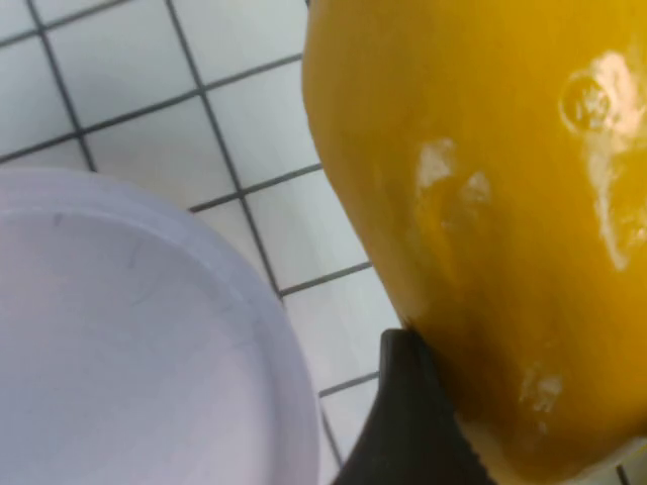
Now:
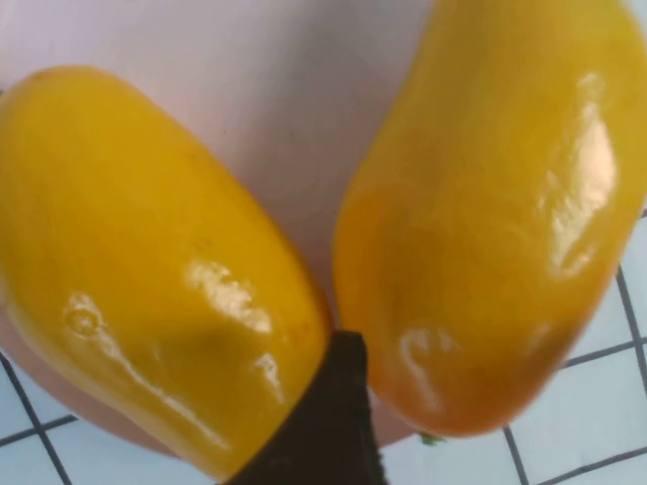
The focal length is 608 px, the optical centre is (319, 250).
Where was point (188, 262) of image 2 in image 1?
out of view
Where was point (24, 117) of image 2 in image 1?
out of view
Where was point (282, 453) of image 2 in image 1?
on the gripper
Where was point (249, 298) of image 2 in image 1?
out of view
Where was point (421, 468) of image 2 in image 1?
out of view
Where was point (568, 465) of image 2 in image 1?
out of view
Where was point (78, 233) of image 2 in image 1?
out of view
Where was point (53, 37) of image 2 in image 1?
out of view
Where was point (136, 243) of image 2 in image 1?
out of view
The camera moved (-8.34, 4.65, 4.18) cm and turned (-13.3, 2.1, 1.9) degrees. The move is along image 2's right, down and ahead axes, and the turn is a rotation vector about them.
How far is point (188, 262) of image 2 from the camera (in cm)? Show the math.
Same point in image 1: out of view, so can't triangulate
Estimated depth ≈ 13.8 cm
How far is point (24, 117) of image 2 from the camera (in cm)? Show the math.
Same point in image 1: out of view, so can't triangulate
Estimated depth ≈ 14.1 cm
